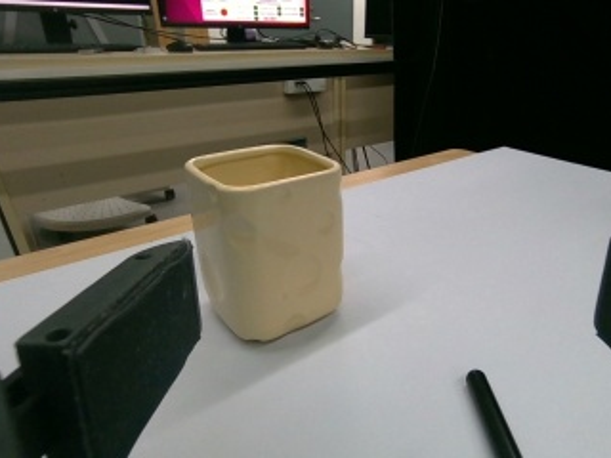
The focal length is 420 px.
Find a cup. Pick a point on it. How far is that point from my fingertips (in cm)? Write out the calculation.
Where the fingertips would meet: at (389, 256), depth ≈ 11.4 cm
Cup: at (266, 237), depth ≈ 23.7 cm
Ahead = object depth − fingertip depth = 23.7 − 11.4 = 12.3 cm
Right of the fingertips ≈ -6.0 cm
Down from the fingertips ≈ -0.3 cm
Distance = √(ahead² + right² + down²) = √(12.3² + (-6.0)² + (-0.3)²) = 13.7 cm
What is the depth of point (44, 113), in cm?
114.9
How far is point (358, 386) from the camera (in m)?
0.240
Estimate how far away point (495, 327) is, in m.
0.289
